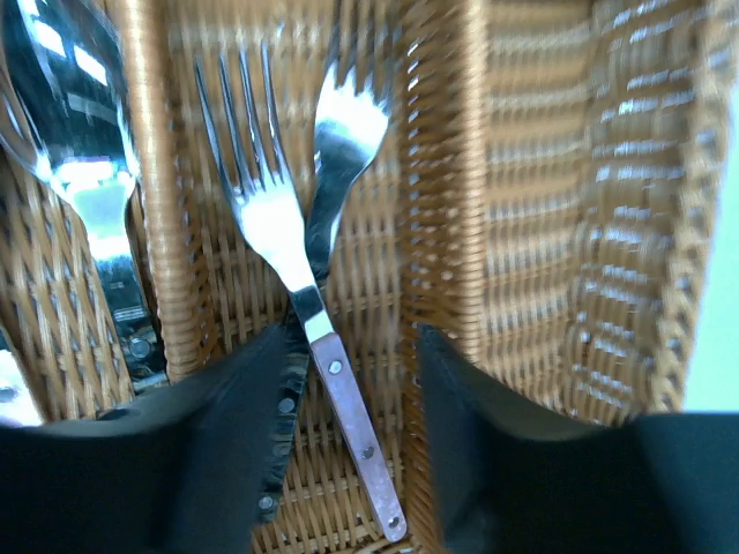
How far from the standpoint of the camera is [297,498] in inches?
7.96

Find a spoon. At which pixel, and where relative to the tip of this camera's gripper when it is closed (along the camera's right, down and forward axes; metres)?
(68, 150), offset (-0.078, -0.054, -0.024)

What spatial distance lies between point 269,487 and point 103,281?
105mm

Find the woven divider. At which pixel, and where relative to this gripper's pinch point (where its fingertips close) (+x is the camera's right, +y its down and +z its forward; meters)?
[433,174], offset (0.028, -0.054, 0.006)

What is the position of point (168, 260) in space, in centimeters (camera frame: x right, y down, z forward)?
(-4.9, -0.6, 10.9)

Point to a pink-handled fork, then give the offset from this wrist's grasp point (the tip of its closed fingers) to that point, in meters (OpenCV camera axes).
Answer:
(271, 209), offset (-0.028, -0.043, 0.010)

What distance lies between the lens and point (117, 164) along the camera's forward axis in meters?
0.133

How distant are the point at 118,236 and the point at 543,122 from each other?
17.4cm

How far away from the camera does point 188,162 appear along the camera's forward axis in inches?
5.91

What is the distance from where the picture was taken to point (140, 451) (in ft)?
0.180

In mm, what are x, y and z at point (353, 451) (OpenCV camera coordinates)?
(-7, 71, 190)

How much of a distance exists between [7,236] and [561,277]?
224mm

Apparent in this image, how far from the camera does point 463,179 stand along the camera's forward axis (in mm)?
136

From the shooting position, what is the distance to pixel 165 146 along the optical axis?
0.105 metres

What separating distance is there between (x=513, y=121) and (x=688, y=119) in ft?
0.206

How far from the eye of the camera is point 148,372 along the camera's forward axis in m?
0.157

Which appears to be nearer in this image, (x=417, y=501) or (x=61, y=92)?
(x=61, y=92)

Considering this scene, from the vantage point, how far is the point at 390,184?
0.179 m

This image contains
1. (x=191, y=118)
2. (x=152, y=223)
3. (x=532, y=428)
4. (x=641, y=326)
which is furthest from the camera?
(x=641, y=326)

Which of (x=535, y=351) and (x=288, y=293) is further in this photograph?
(x=535, y=351)
